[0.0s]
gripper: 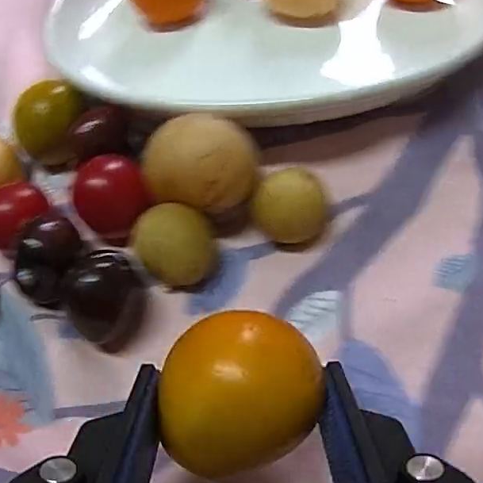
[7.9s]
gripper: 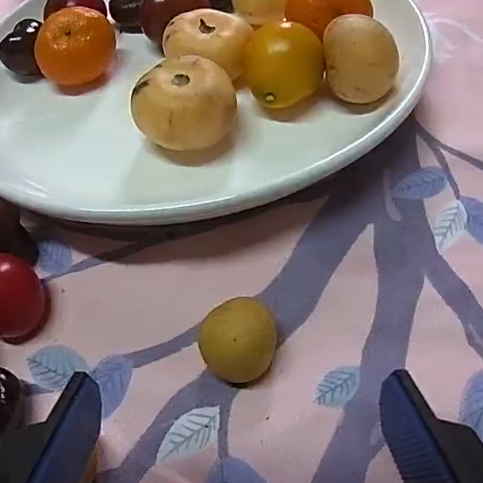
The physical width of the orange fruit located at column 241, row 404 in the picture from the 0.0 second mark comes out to 3.8 cm.
